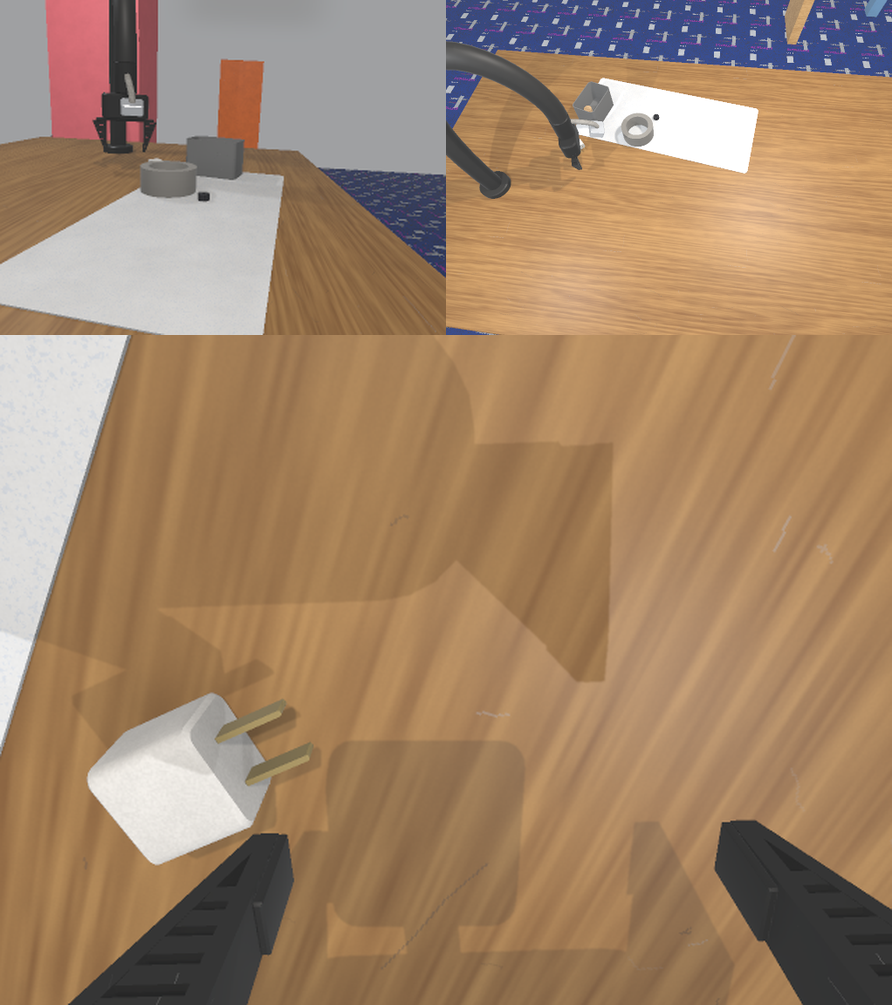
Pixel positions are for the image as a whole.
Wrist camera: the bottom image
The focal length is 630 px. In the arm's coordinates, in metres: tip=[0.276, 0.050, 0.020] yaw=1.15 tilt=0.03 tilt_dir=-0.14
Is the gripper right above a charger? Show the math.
Charger: pixel (188, 777)
Where the gripper would land: (485, 733)
Error right in the image: about -0.067 m
Error up in the image: about 0.004 m
Image right, in the arm's axes = (cos(yaw), sin(yaw)) = (cos(1.15), sin(1.15)) = (0.408, 0.913)
Image up, in the arm's axes = (-sin(yaw), cos(yaw)) = (-0.913, 0.408)
Move = error right * image right + error up * image up = -0.067 * (0.408, 0.913) + 0.004 * (-0.913, 0.408) = (-0.031, -0.060) m
New position = tip + move = (0.276, 0.050) + (-0.031, -0.060) = (0.245, -0.010) m
Distance to move = sqrt((-0.031)^2 + (-0.060)^2) = 0.068 m
Lined up (within 0.02 m)? 0.068 >= 0.02, so no
